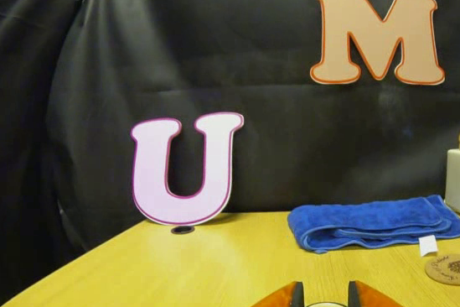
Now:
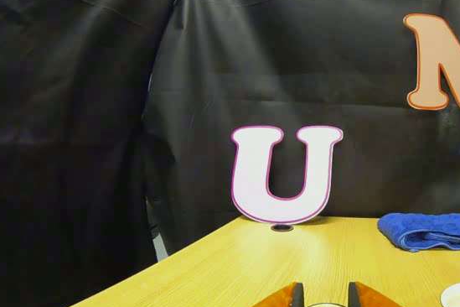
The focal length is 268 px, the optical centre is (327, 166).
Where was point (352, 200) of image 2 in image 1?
[260, 192]
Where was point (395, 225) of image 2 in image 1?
[300, 221]
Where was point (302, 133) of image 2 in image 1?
[200, 123]
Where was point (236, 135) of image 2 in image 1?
[135, 131]
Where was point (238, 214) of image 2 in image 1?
[139, 217]
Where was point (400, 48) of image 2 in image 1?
[304, 19]
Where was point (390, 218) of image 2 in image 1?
[299, 212]
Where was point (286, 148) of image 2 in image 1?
[185, 141]
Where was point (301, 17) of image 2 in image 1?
out of view
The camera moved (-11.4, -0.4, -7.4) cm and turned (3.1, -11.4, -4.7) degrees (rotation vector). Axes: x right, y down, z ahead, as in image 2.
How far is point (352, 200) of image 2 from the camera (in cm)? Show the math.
Same point in image 1: (260, 192)
Lens distortion: too large to triangulate
Depth ≈ 76.6 cm
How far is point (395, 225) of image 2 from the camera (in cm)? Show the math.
Same point in image 1: (300, 221)
Lens distortion: too large to triangulate
Depth ≈ 56.4 cm
